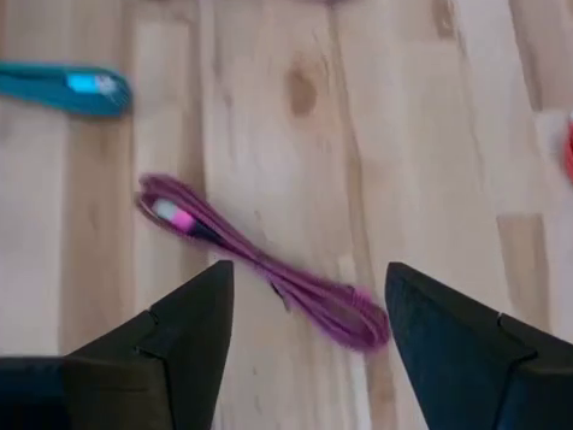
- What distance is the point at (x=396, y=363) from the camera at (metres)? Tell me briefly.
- Depth: 0.228 meters.
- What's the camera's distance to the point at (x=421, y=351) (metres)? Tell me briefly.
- Roughly 0.085 meters from the viewpoint.
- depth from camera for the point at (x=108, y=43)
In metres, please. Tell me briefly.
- Around 0.262 meters.
